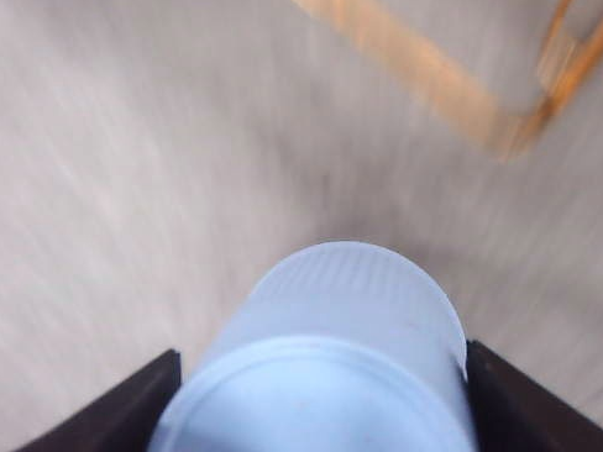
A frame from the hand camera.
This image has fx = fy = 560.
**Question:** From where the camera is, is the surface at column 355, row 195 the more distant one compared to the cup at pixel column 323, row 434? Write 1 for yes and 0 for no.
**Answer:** 1

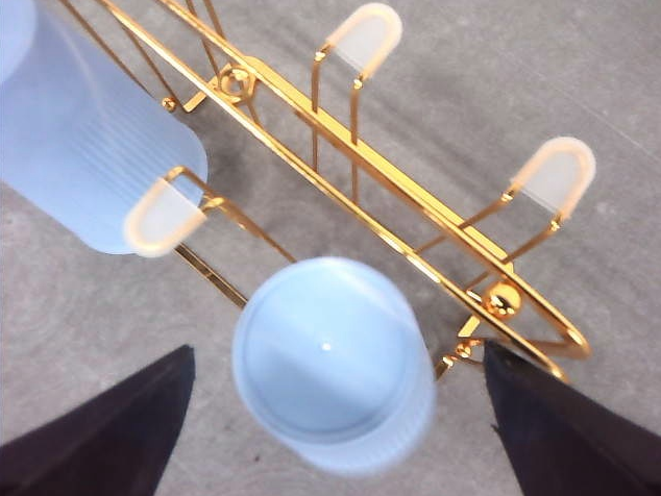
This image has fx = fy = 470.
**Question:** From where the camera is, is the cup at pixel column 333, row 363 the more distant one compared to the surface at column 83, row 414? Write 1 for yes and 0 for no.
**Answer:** 1

